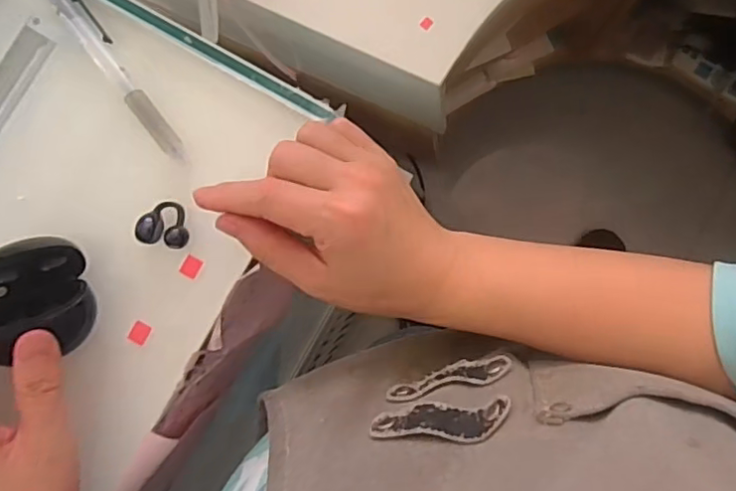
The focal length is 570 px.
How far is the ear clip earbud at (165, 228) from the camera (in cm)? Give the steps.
Endpoints: (133, 232), (189, 232)
Real size ≈ 3.1 cm
Size in the image = 189 - 133 = 56 px
Depth = focal length · real size / size in the image = 570 · 3.1 / 56 = 31.6 cm
